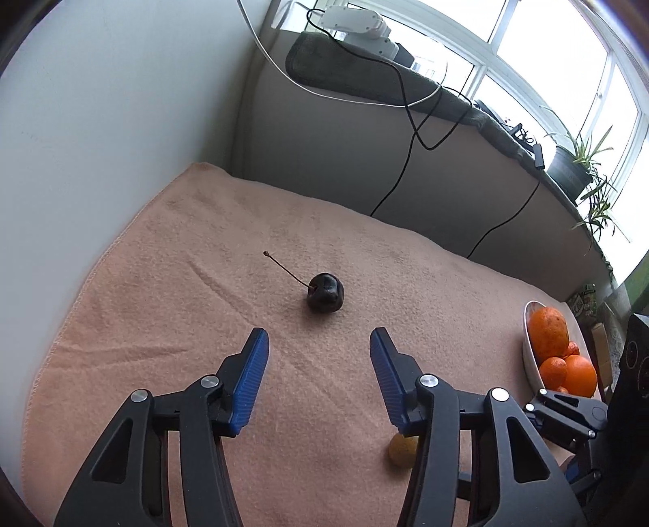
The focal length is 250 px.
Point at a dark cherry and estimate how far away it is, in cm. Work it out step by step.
Pixel: (325, 293)
Edge pixels: (324, 312), (327, 273)
Apparent size = sqrt((327 - 324)**2 + (312 - 273)**2) = 39 px
Physical size ~ 2.7 cm
Depth = focal length * physical size / apparent size = 250 * 2.7 / 39 = 17.3 cm
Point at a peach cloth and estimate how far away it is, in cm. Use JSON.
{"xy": [177, 295], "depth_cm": 14.2}
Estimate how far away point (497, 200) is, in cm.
37.5
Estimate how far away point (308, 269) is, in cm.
19.8
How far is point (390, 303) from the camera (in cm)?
20.2
